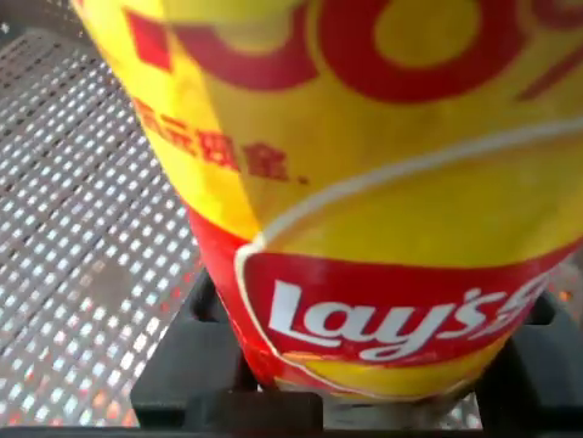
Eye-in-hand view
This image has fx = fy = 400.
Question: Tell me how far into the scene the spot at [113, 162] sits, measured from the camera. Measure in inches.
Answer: About 11.5 in from the camera.

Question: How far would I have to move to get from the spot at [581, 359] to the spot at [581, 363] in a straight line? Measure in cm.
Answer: Looks like 0.1 cm.

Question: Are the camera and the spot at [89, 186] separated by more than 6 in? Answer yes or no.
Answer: yes

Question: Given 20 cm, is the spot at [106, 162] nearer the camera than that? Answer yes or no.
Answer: no

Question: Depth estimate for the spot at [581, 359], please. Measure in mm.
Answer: Maybe 77 mm.

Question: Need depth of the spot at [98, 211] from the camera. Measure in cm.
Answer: Somewhere near 28.2 cm.

